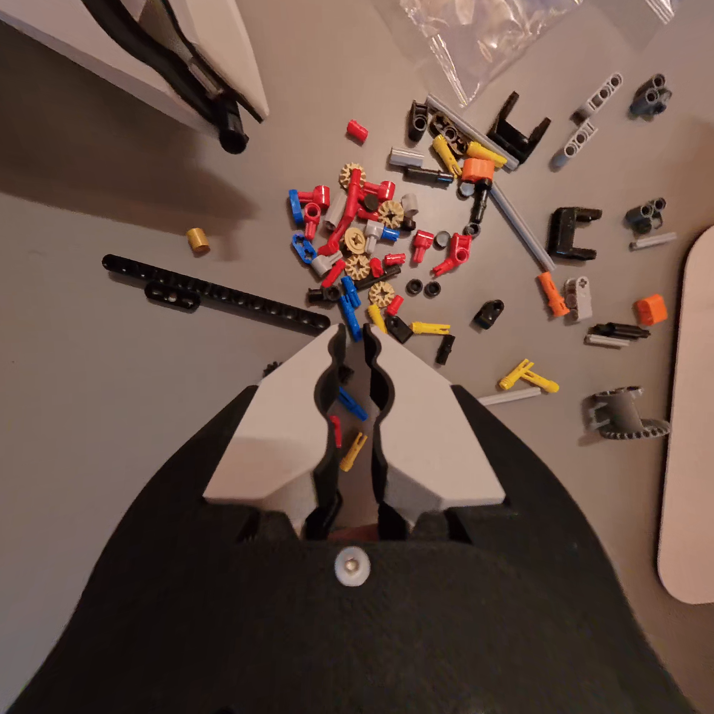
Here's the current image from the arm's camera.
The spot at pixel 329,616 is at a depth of 0.044 meters.
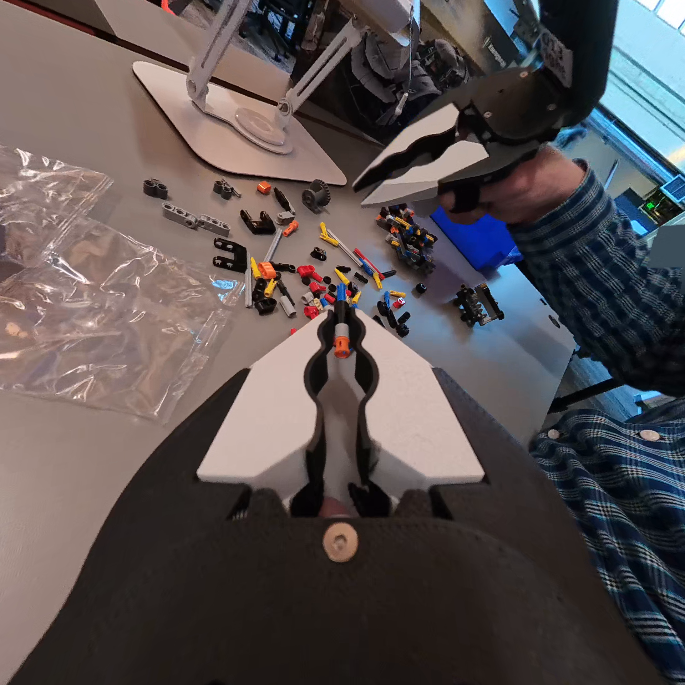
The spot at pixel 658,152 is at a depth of 4.587 meters.
